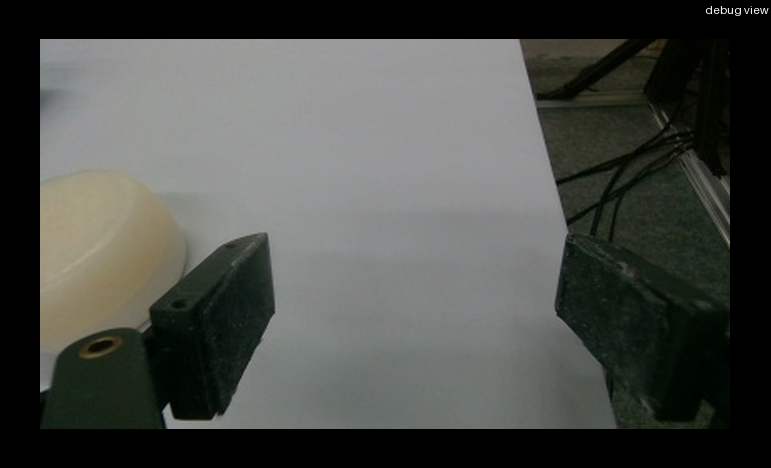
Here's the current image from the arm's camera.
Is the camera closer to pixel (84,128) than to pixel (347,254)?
no
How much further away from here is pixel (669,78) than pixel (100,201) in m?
0.859
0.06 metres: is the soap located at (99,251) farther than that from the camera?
yes
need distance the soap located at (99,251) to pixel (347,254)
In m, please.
0.081
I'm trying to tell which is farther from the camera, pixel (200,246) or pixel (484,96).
pixel (484,96)
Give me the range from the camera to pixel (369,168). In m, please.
0.170
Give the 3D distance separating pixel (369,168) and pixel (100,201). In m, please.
0.104
